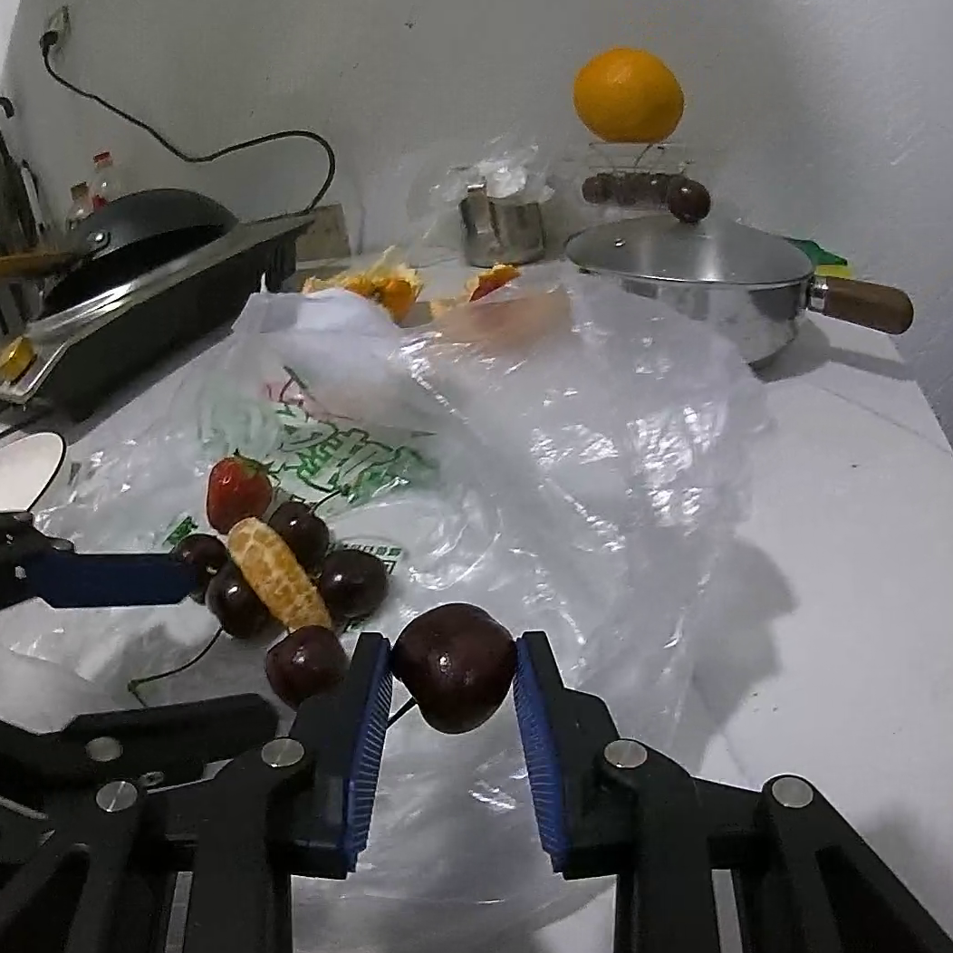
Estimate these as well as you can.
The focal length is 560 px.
Prompt: A rope from the camera is just long enough to reach the whole orange seen at 629,93. Would it reach the steel cup too?
(1) yes
(2) no
Response: (2)

Prompt: Which way, left or right, should the robot turn its wrist to bring the lidded steel pot seen at 694,289 to the middle of the picture?
(1) right
(2) left
Response: (1)

Prompt: By the rule that equal-sized things look smaller with distance, which of two equal-sized objects at these positions would seem smallest, the dark cherry seen at 456,677 or the steel cup?
(1) the steel cup
(2) the dark cherry
Response: (1)

Prompt: Suppose you stand behind the camera facing the same way. Which shoulder, right or left, is the pan seen at 137,264 closer to?
(1) left
(2) right
Response: (1)

